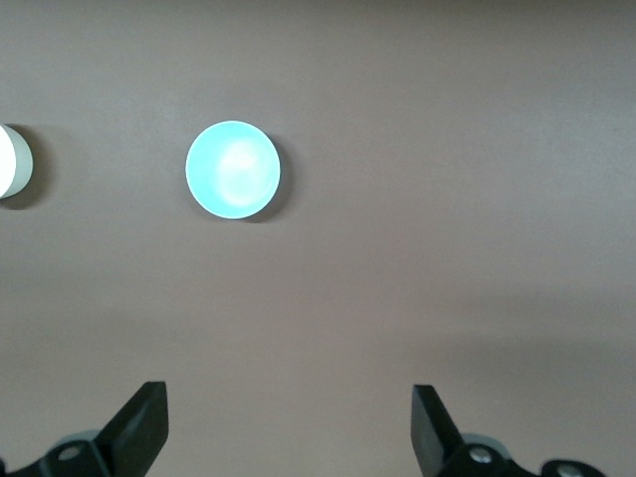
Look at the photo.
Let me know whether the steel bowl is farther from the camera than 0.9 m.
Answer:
No steel bowl in view
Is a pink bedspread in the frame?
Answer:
No
Find the blue bowl and give the pixel.
Answer:
column 232, row 168
How far is the surface at column 578, row 165 from where the picture was taken, in m? Digits only.
Answer:
0.524
